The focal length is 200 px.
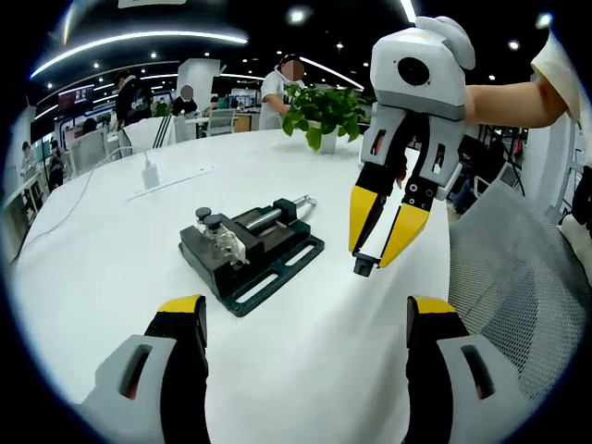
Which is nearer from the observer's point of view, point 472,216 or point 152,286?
point 152,286

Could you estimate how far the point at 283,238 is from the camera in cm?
23.4

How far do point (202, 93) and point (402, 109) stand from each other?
20.577 feet

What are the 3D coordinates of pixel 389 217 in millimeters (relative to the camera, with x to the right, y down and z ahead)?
(172, 2, 364)

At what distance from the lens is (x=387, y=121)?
0.141m

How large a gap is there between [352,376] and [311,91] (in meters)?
0.842

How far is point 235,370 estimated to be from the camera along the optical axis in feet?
0.375

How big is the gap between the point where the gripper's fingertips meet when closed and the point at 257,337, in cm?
7.2

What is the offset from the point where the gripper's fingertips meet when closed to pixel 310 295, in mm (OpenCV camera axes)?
(4, 24, 79)

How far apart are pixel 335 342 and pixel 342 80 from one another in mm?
6325

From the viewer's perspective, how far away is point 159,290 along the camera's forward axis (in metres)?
0.163

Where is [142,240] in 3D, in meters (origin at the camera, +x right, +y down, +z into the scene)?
(-0.244, 0.037, 0.223)

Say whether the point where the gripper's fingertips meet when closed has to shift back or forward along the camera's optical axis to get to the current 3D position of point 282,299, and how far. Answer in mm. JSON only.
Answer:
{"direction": "forward", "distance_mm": 72}

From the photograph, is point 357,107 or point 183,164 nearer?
point 183,164

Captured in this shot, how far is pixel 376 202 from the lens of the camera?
137 mm

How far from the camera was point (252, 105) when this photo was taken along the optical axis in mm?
5012

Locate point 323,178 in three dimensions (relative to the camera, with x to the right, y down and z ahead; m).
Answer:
(0.054, -0.105, 0.524)

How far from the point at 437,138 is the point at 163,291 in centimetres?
29.7

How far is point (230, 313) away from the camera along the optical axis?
0.163 meters

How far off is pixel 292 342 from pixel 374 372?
7.8 cm

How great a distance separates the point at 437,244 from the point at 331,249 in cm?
20.9

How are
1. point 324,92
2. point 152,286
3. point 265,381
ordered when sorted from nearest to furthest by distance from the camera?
point 265,381 → point 152,286 → point 324,92

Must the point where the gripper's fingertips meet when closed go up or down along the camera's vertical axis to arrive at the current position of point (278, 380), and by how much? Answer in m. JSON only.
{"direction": "down", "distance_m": 0.070}

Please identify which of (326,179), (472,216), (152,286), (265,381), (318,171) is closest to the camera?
(265,381)

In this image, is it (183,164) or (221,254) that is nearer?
(221,254)

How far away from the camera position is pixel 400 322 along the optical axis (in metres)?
0.167

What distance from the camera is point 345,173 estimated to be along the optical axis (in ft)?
1.913
